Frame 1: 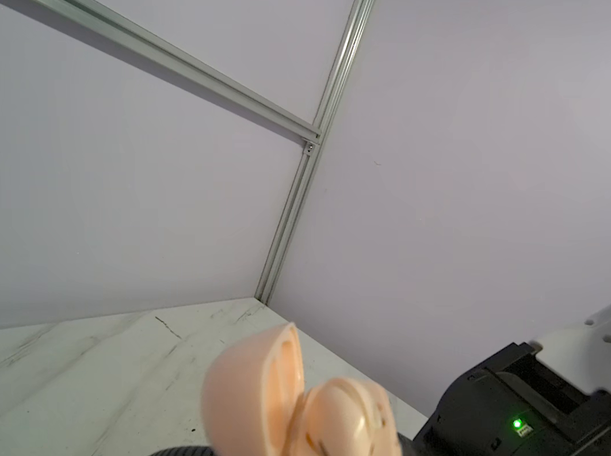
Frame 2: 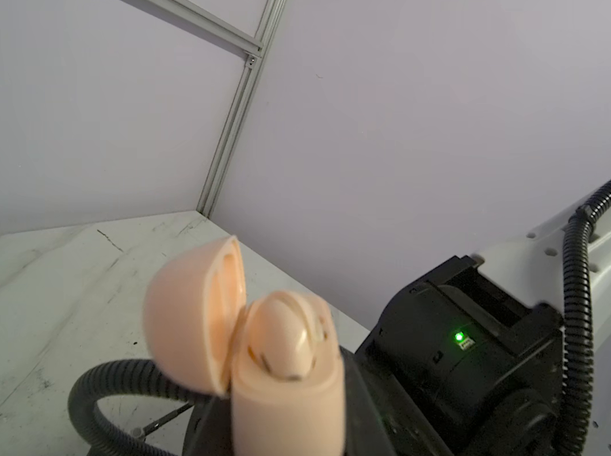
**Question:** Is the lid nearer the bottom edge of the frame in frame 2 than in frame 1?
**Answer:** No

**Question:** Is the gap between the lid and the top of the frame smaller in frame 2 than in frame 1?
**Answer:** Yes

